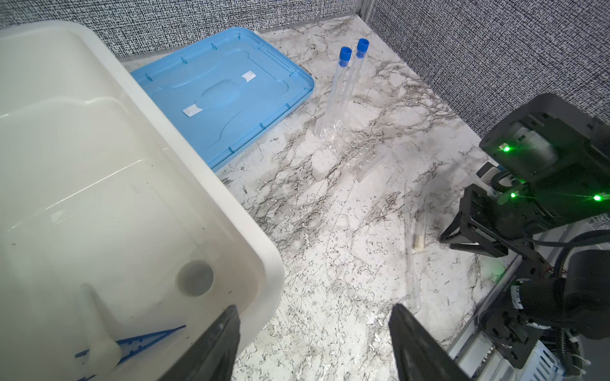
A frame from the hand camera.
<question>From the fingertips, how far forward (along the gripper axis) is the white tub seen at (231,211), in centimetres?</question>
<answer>7.7 cm.</answer>
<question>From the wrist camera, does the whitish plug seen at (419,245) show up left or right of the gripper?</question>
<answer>Right.</answer>
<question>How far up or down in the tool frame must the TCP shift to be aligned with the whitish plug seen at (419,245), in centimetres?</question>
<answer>14.2 cm down.</answer>
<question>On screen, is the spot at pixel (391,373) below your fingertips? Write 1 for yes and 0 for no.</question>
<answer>1.</answer>
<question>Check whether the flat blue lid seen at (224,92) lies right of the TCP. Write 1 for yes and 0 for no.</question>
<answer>0</answer>
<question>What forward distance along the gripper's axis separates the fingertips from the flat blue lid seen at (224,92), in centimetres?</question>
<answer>40.3 cm.</answer>
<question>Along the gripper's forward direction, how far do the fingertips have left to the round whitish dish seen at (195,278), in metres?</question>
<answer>0.151 m.</answer>
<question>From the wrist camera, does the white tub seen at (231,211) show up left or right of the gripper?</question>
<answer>Left.</answer>
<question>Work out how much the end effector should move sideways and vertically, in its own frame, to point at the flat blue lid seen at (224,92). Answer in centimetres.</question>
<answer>17.1 cm left and 7.0 cm up.</answer>
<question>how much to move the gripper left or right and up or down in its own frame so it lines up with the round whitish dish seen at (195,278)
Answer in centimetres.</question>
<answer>15.7 cm left and 13.5 cm down.</answer>
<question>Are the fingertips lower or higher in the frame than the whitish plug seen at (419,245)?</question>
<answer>Lower.</answer>
